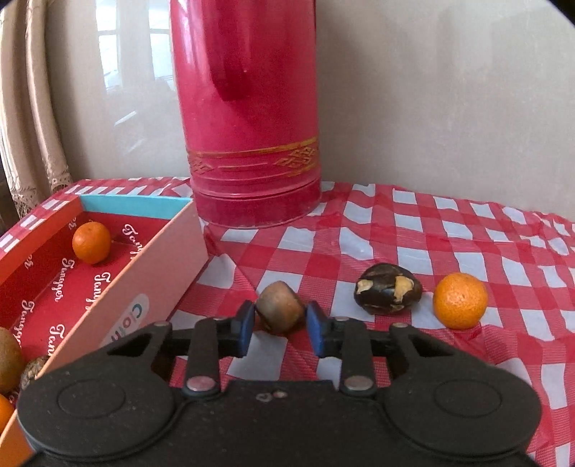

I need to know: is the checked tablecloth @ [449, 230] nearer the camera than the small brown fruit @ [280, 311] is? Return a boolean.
False
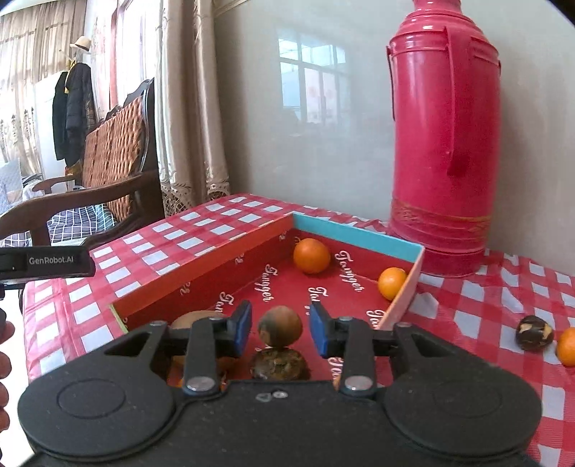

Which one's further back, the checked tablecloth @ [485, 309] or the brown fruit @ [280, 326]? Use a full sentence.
Between the brown fruit @ [280, 326] and the checked tablecloth @ [485, 309], the one that lies farther from the camera is the checked tablecloth.
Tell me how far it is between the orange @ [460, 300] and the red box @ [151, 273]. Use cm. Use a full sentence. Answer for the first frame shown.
Going straight from the orange @ [460, 300] to the red box @ [151, 273] covers 18.7 cm.
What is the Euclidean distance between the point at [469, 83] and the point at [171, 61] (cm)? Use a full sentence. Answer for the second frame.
The actual distance between the point at [469, 83] and the point at [171, 61] is close to 63.9 cm.
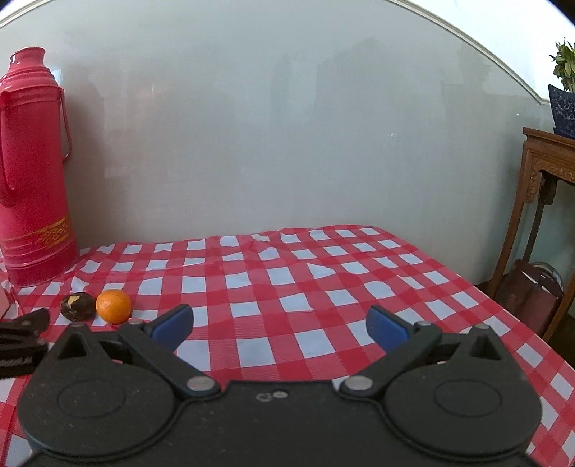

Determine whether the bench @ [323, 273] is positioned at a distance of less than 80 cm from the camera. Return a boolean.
True
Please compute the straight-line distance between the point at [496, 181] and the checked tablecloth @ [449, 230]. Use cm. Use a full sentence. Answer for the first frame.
The point at [496, 181] and the checked tablecloth @ [449, 230] are 15.6 cm apart.
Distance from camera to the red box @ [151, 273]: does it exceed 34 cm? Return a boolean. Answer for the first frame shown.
False
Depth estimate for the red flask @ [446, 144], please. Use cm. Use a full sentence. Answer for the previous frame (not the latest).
The picture puts the red flask @ [446, 144] at a depth of 22.0 cm.
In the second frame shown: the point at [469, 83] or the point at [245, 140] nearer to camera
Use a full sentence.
Comparing the point at [469, 83] and the point at [245, 140], the smaller distance from the camera belongs to the point at [469, 83].
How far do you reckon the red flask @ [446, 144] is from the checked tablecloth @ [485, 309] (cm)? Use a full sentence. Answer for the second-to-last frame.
From the red flask @ [446, 144] to the checked tablecloth @ [485, 309] it is 17.7 cm.
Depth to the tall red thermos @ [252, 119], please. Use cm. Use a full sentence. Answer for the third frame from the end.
The range from the camera to the tall red thermos @ [252, 119] is 20.3 cm.
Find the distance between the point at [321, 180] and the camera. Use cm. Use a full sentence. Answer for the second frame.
The picture puts the point at [321, 180] at a depth of 53.4 cm.
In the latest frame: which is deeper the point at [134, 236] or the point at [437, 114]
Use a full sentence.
Measured from the camera, the farther of the point at [134, 236] and the point at [437, 114] is the point at [437, 114].
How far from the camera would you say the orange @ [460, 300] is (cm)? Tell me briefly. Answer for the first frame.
The orange @ [460, 300] is at a depth of 13.1 cm.
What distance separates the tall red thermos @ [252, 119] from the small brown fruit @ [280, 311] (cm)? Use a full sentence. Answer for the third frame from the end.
distance from the tall red thermos @ [252, 119] to the small brown fruit @ [280, 311] is roughly 15.3 cm
